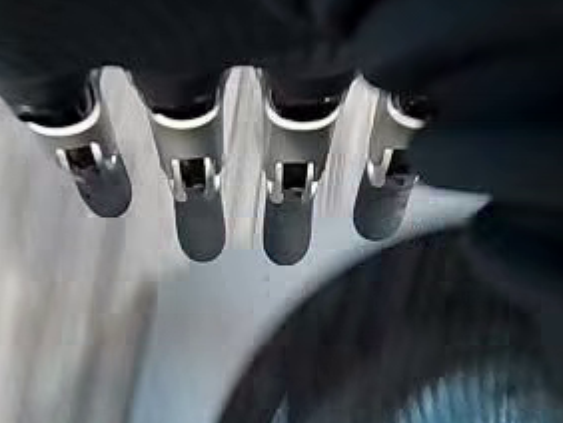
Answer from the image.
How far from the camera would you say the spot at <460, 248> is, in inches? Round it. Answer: 18 inches.
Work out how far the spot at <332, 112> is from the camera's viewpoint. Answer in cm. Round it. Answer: 14 centimetres.
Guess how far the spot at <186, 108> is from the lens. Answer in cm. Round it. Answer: 14 centimetres.
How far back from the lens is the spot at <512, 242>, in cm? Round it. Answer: 7 centimetres.
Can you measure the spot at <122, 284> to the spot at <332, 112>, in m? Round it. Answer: 0.60 metres.
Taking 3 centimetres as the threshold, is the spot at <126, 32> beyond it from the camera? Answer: Yes.
